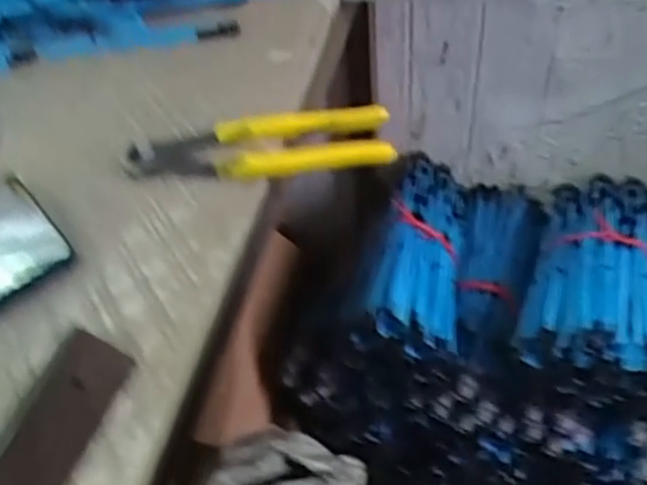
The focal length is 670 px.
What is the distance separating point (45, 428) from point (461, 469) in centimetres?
69.4

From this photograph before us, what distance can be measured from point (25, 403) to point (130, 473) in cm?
6.0

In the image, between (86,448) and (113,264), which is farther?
(113,264)

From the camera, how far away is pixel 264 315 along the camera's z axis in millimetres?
785

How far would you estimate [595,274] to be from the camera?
709 mm

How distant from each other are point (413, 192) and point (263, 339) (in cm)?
26.2

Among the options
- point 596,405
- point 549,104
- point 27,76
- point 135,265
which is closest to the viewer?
point 135,265

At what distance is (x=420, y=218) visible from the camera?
0.80 metres

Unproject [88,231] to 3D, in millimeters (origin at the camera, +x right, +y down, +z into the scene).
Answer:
(-138, -7, 383)

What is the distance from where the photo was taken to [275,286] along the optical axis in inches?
30.76

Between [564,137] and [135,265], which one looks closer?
[135,265]

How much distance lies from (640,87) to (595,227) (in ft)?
0.53

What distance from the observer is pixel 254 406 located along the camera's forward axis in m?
1.10

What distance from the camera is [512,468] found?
807 millimetres

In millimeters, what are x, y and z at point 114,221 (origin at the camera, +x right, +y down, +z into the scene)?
(-124, -13, 390)

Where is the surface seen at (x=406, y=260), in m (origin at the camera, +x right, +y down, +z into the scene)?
(0.092, 0.020, 0.750)

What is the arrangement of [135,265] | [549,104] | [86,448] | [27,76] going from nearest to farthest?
[86,448]
[135,265]
[27,76]
[549,104]

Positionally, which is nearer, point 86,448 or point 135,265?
point 86,448

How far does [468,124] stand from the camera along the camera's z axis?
2.841 feet

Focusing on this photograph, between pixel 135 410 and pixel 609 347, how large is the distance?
48.8 cm

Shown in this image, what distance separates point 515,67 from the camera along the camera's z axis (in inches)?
30.45

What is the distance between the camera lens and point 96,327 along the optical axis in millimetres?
339
